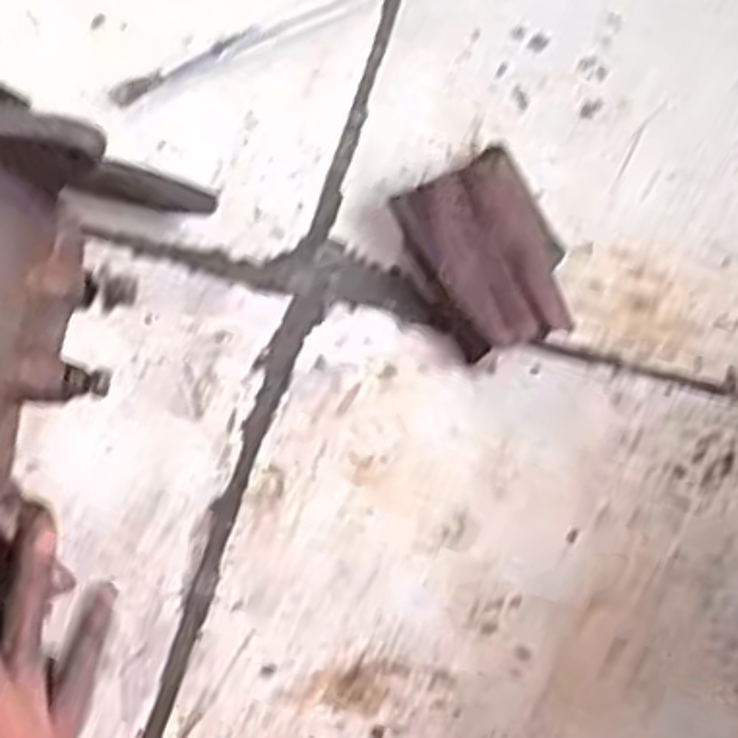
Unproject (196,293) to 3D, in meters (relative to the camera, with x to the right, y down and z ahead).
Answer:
(-0.092, -0.040, 0.633)

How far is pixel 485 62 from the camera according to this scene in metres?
0.669

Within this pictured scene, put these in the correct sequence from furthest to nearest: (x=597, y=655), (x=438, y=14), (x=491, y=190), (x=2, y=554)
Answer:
1. (x=438, y=14)
2. (x=491, y=190)
3. (x=597, y=655)
4. (x=2, y=554)

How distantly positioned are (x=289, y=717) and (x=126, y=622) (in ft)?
0.303

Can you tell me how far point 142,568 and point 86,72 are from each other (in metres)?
0.287

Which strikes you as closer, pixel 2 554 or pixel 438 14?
pixel 2 554

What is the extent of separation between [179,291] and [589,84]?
0.255 meters

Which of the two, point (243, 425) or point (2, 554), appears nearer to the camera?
point (2, 554)

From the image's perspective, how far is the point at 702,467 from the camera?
586 millimetres

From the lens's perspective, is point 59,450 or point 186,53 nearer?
point 59,450

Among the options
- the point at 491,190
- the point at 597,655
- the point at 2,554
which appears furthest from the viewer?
the point at 491,190

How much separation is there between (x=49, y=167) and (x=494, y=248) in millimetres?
235

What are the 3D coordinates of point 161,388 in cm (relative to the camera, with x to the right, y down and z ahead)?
(-10.8, 1.0, 61.7)

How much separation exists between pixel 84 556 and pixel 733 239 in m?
0.373

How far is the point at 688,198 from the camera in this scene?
2.088ft

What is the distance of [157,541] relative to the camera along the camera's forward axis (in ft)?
1.928

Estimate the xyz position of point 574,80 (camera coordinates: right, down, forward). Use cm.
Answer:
(11.5, -16.1, 66.2)

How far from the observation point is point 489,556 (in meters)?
0.578

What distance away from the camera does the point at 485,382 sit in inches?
23.79

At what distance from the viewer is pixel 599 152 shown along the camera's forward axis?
0.649m

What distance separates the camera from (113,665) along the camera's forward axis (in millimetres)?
568

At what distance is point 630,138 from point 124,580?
358 millimetres

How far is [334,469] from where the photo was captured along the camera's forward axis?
0.597 m
